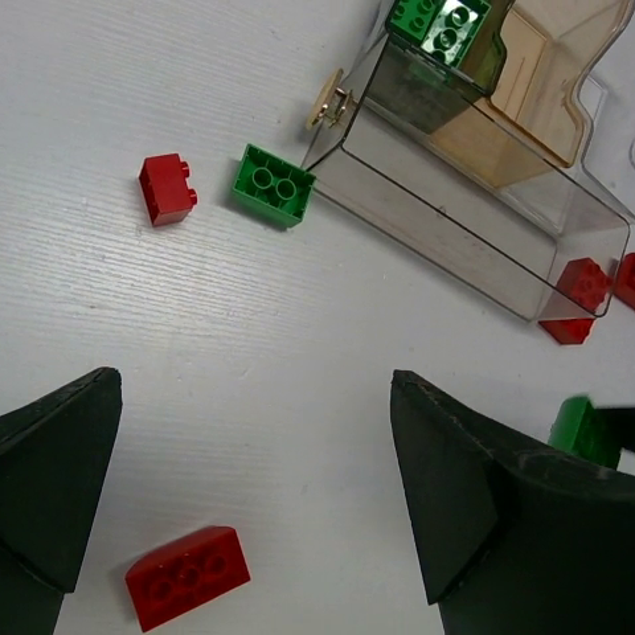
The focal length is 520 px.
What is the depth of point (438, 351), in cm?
37.6
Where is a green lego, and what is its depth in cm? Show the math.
Pixel: (274, 188)
Endpoints: (238, 172), (306, 205)
Span in the image = sqrt((306 - 238)^2 + (205 - 172)^2) = 76 px
Physical span: about 4.6 cm
Depth = focal length * physical span / span in the image = 520 * 4.6 / 76 = 31.5 cm
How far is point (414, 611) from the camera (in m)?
0.356
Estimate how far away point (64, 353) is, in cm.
28.9
